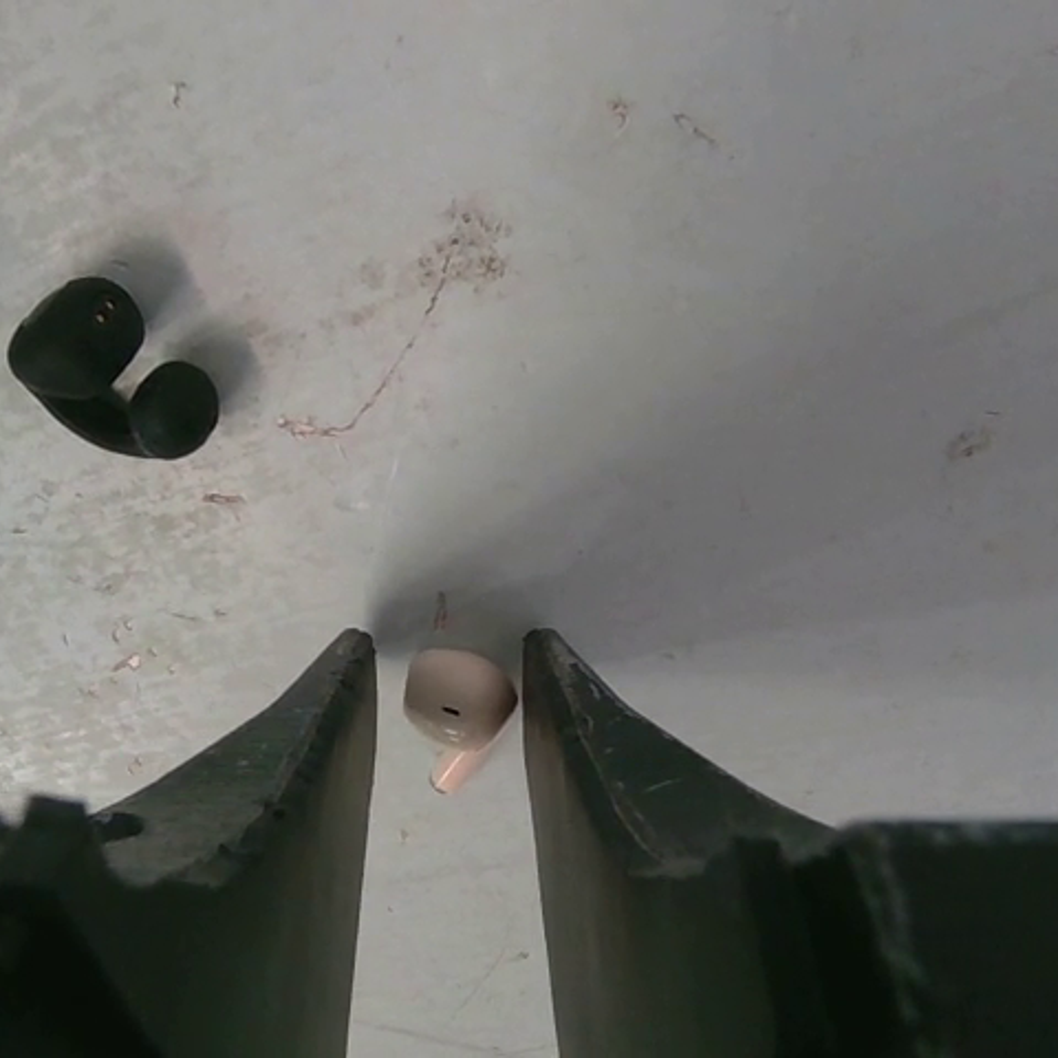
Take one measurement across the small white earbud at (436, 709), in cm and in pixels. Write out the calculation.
Physical size ~ 1.6 cm
Edges: (406, 692), (492, 742)
Size in pixels = sqrt((492 - 406)**2 + (742 - 692)**2) = 99 px
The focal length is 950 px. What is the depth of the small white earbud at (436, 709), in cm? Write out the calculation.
Distance = focal length * physical size / size in pixels = 950 * 1.6 / 99 = 15.4 cm
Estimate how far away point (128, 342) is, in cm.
12.0
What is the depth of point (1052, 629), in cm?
13.9
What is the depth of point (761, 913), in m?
0.042
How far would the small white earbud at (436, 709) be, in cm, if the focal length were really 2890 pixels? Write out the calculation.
Distance = focal length * physical size / size in pixels = 2890 * 1.6 / 99 = 46.7 cm
